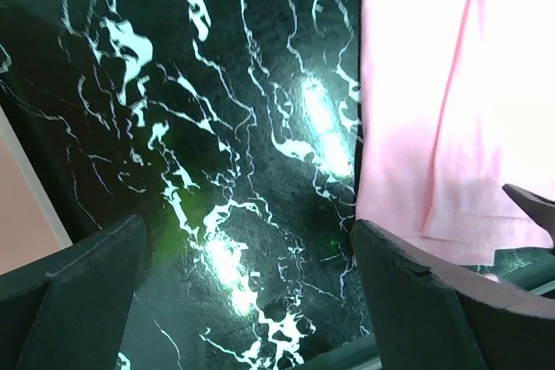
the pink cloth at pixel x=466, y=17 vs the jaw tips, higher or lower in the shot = higher
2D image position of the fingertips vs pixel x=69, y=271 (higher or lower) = higher
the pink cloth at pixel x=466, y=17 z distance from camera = 29 cm
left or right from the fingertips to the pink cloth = right
